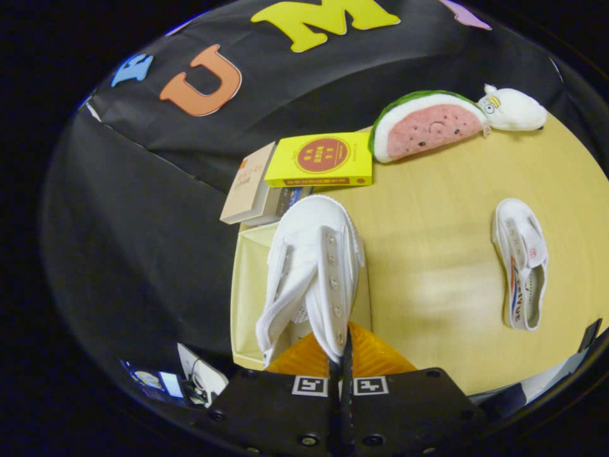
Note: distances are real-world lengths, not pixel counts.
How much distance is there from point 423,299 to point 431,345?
97mm

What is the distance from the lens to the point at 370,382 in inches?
2.20

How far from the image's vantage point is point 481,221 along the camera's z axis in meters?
0.265

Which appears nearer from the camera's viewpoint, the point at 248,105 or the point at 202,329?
the point at 248,105

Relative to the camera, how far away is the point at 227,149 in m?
0.781

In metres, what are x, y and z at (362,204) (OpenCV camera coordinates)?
(0.128, -0.063, 0.441)

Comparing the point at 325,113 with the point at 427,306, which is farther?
the point at 325,113

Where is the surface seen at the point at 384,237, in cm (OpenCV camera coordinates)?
(15.4, 2.0, 37.3)

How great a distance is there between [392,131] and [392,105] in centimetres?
7.9

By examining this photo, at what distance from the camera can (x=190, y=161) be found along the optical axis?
82.8 cm

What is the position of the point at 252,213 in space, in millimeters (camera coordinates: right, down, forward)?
(-135, -43, 512)

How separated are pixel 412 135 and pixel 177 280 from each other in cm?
111.1

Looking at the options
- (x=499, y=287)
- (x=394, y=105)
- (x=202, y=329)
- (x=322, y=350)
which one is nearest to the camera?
(x=322, y=350)

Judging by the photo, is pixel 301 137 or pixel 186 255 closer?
pixel 301 137

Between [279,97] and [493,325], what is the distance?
88.4cm

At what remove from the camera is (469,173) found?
0.313 metres

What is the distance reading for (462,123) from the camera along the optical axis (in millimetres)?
285

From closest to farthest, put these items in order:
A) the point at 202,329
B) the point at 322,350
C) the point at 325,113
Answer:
the point at 322,350
the point at 325,113
the point at 202,329

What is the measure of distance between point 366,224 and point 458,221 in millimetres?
187

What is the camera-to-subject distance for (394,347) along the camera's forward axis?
0.873 ft

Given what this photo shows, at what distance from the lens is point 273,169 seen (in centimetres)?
50.9

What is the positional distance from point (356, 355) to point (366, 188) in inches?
16.81

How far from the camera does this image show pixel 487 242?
0.801ft
